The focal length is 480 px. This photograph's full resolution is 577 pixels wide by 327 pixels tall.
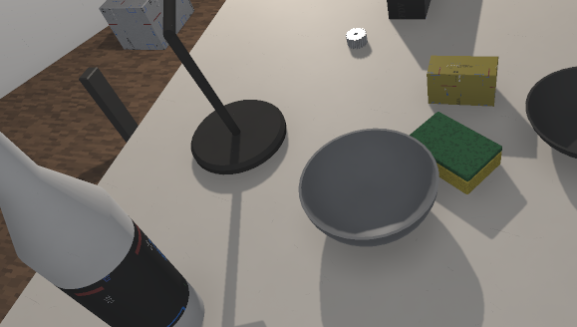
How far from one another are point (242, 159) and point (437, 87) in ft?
0.88

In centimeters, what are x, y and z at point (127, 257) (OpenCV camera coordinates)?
(-12.9, 7.6, 40.1)

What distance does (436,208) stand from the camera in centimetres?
52.4

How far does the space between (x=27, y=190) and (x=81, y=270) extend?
0.07m

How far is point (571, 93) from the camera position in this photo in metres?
0.56

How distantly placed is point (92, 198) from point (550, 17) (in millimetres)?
664

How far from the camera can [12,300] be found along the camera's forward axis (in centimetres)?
179.5

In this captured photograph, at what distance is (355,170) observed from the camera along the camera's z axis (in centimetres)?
57.2

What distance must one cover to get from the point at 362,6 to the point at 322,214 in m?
0.45

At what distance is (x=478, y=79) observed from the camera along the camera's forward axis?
57.5 cm

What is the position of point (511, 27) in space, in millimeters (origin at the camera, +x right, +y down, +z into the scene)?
(332, -203, 692)

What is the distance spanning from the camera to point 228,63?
0.81m

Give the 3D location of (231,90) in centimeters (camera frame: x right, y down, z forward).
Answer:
(-8.6, -11.3, 76.1)

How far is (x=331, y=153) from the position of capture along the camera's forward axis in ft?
1.84

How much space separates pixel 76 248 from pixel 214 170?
285mm

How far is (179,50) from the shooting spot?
50.2 cm

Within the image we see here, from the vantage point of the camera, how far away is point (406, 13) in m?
0.76
